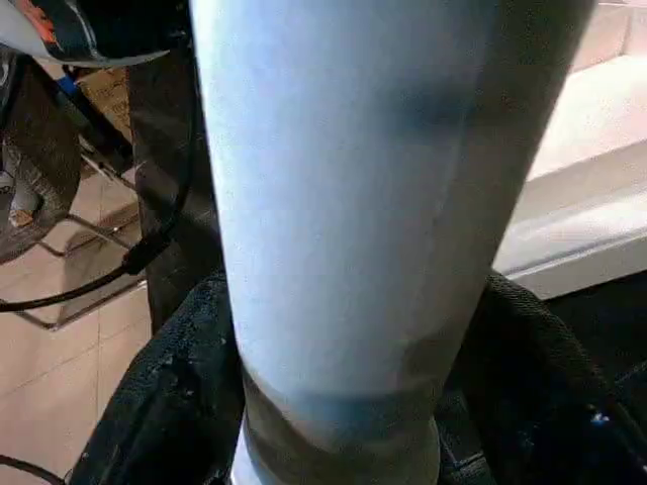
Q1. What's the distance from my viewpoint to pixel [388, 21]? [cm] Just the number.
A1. 3.8

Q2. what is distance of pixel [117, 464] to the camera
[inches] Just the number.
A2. 2.1

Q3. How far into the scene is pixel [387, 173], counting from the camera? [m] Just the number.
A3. 0.046

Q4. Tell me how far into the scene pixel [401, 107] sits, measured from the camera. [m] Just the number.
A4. 0.042

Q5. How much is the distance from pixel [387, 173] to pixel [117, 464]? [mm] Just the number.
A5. 53

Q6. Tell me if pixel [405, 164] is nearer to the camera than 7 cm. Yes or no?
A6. Yes.

